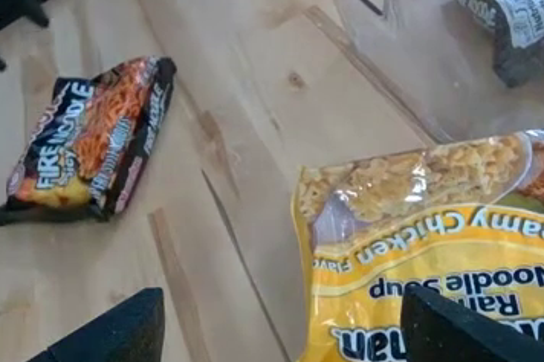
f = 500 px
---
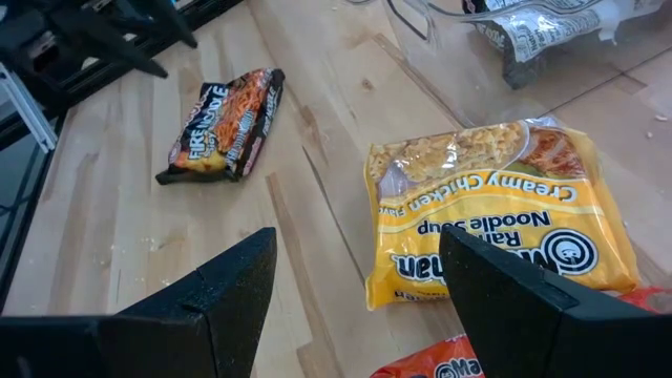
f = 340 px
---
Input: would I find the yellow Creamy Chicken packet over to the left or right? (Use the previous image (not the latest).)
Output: right
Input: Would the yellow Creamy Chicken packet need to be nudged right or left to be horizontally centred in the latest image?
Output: left
